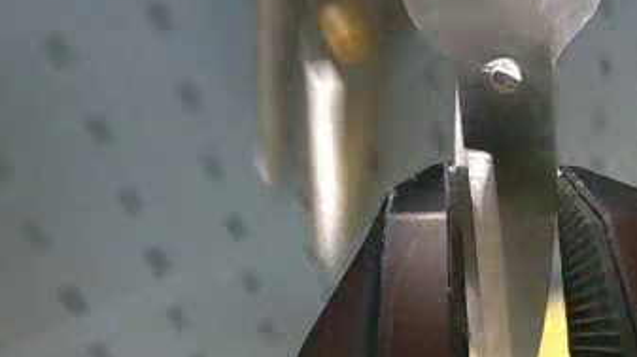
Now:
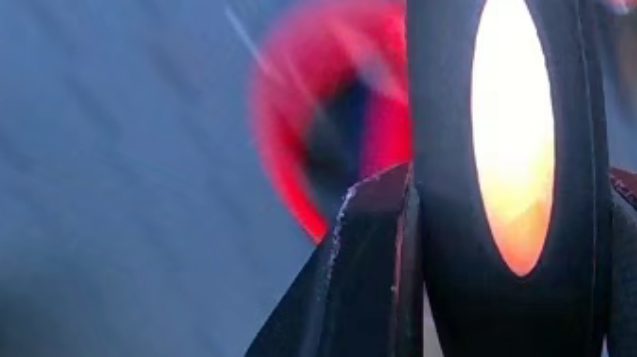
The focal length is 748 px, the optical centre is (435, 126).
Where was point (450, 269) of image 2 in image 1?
on the gripper
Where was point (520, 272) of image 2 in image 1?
moved
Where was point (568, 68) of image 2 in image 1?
moved
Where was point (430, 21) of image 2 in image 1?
moved
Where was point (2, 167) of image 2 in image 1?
out of view
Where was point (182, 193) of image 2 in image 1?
out of view
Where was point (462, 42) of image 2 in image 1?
moved
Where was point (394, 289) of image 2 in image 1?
on the gripper
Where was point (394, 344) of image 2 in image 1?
on the gripper
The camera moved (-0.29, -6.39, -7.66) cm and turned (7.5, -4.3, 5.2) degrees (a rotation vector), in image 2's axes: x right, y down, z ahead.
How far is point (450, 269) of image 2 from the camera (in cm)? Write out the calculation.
In image 1: it moves with the camera, so can't triangulate
Depth by eye ≈ 8.9 cm
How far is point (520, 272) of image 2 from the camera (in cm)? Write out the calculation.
In image 1: it moved, so can't triangulate
Depth by eye ≈ 8.6 cm
